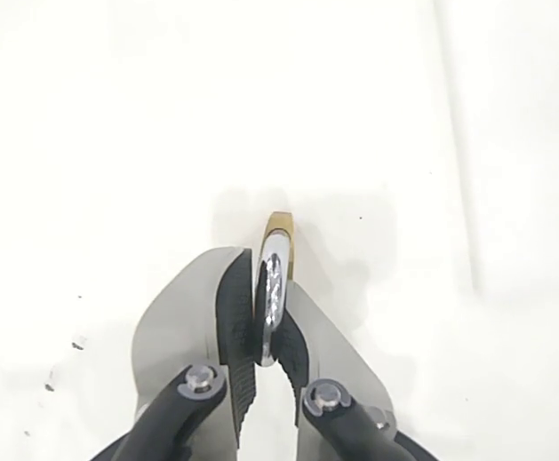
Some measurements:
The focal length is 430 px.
**Question:** Can you tell how far the lock at (281,241) is from the camera?
A) 4.2 inches B) 2.9 inches
**Answer:** A) 4.2 inches

**Question:** Can you tell how far the spot at (426,218) is from the camera?
A) 22.6 inches B) 12.1 inches C) 6.4 inches D) 42.6 inches
**Answer:** C) 6.4 inches

**Question:** Can you tell how far the spot at (335,279) is from the camera?
A) 6.5 inches B) 3.6 inches
**Answer:** A) 6.5 inches

